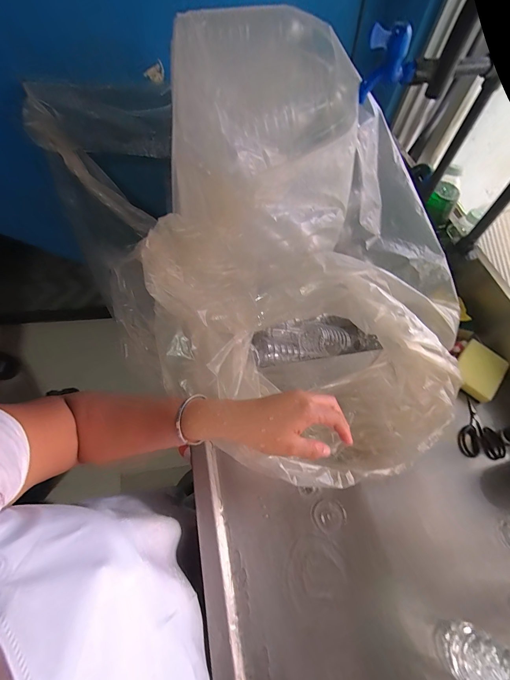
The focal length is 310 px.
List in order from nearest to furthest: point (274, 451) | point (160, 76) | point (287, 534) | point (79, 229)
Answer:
1. point (274, 451)
2. point (287, 534)
3. point (160, 76)
4. point (79, 229)

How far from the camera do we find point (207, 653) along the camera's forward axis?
387 millimetres

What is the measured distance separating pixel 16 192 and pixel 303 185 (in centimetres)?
109.7

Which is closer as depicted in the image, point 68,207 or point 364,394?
point 364,394

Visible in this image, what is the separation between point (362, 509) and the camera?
0.47 meters

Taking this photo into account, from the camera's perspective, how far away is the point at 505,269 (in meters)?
0.61

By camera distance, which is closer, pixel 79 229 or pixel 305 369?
pixel 305 369

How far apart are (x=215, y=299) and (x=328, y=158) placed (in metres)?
0.25

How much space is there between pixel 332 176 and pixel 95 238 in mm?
1170

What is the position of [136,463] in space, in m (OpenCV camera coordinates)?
(-0.491, 0.510, 1.287)

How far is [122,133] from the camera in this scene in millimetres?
939

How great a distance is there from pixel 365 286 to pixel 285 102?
276 millimetres

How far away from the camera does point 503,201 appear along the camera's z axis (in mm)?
479

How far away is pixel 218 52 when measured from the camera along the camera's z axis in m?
0.45

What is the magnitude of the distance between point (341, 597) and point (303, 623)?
60 millimetres

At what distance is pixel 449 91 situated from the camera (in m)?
0.82

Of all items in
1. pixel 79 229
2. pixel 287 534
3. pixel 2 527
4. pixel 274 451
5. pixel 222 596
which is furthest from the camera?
pixel 79 229

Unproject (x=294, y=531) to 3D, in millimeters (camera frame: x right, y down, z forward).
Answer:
(58, 283, 459)

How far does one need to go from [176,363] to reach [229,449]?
0.515ft

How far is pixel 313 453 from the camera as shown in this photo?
0.33 m

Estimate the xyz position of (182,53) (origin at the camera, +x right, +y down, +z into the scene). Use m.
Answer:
(-0.102, -0.404, 0.440)

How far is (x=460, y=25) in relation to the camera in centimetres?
29.3

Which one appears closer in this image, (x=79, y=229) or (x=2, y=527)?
(x=2, y=527)
